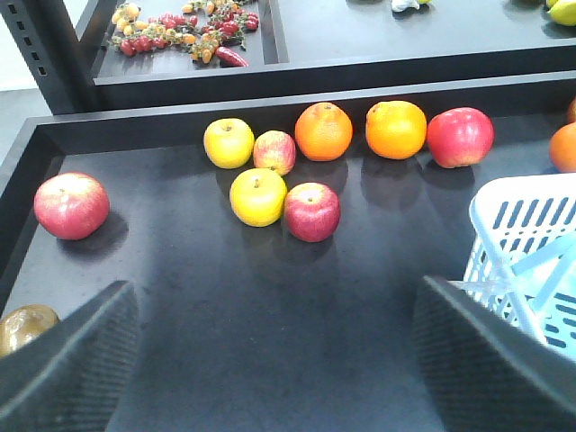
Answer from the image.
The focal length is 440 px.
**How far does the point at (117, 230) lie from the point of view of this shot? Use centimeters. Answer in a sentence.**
It's roughly 64.4 centimeters from the lens.

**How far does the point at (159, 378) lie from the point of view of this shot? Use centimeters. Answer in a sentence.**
It's roughly 49.1 centimeters from the lens.

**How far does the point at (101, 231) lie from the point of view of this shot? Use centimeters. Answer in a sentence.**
It's roughly 64.4 centimeters from the lens.

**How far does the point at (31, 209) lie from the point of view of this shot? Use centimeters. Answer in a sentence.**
It's roughly 67.7 centimeters from the lens.

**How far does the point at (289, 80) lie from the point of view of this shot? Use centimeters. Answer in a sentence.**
It's roughly 81.8 centimeters from the lens.

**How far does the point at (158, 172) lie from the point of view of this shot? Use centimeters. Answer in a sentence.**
It's roughly 72.9 centimeters from the lens.

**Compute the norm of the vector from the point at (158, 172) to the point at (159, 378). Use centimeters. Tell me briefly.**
34.3 centimeters

